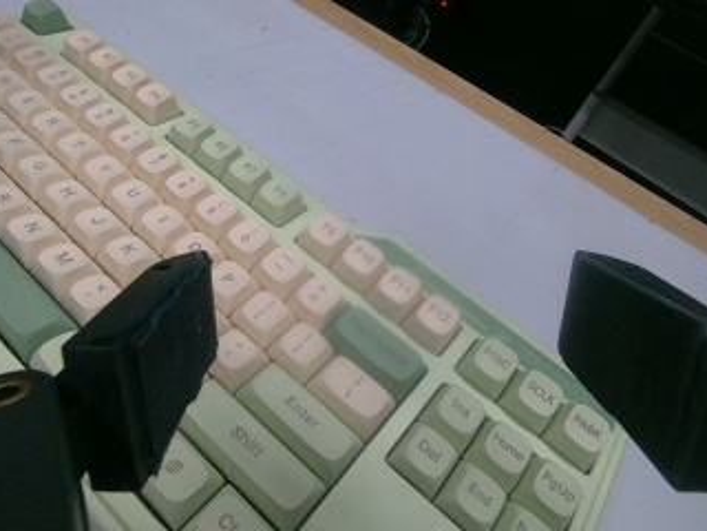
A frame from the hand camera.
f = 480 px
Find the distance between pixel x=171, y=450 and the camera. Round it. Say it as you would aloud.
fourteen centimetres
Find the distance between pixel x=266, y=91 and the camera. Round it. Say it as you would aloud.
thirty-four centimetres
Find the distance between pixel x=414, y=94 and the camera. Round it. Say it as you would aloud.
forty centimetres
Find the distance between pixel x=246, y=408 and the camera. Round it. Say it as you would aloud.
fifteen centimetres
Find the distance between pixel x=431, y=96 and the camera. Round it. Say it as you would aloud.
forty centimetres
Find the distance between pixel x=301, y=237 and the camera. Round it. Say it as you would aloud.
twenty centimetres
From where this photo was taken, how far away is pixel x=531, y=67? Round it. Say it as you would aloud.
one hundred fifty-seven centimetres
